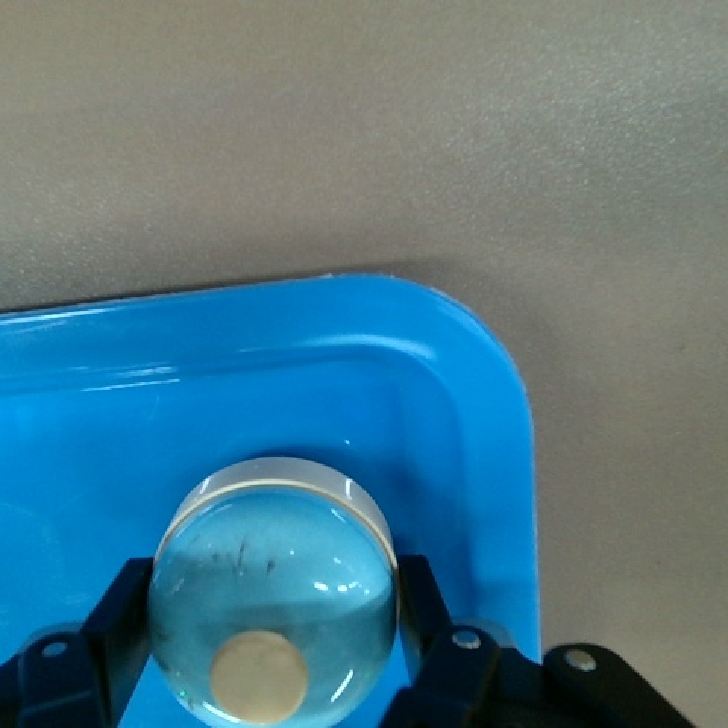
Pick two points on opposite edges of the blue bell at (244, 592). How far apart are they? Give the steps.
Physical size ≈ 5.7 cm
Endpoints: (147, 592), (399, 592)
Size in pixels = 399 - 147 = 252 px
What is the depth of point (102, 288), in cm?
15.2
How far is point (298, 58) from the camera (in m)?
0.136
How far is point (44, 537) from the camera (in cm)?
16.8
